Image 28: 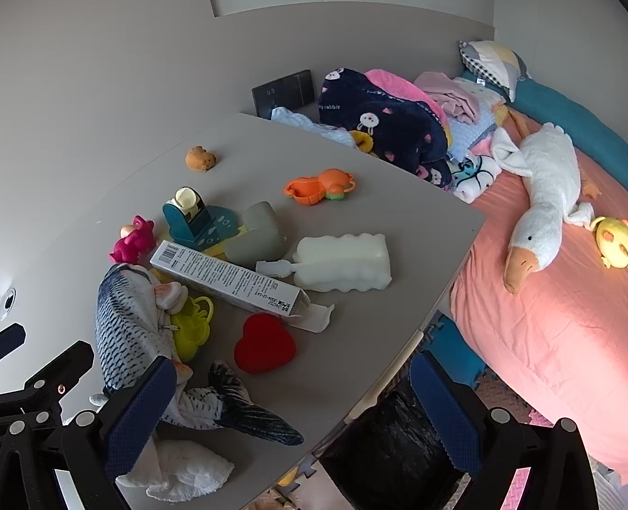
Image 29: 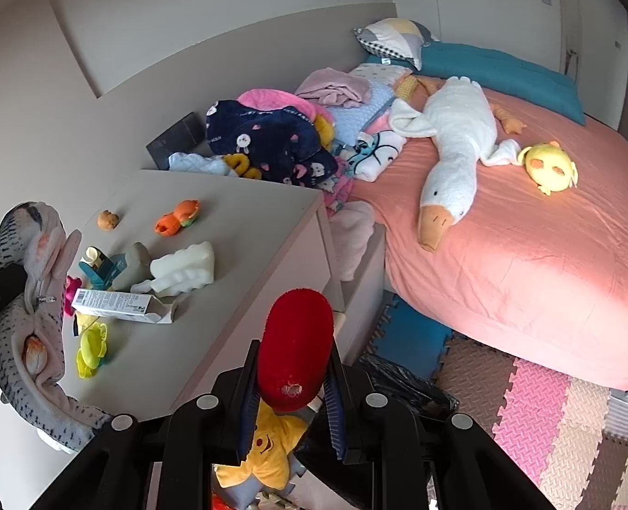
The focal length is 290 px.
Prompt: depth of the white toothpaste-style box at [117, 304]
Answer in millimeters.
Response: 270

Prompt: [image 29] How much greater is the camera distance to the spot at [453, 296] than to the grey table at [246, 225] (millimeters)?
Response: 415

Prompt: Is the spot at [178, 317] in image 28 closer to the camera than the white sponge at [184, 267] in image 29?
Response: yes

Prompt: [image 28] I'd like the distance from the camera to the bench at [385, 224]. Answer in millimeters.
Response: 296

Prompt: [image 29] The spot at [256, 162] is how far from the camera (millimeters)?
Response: 585

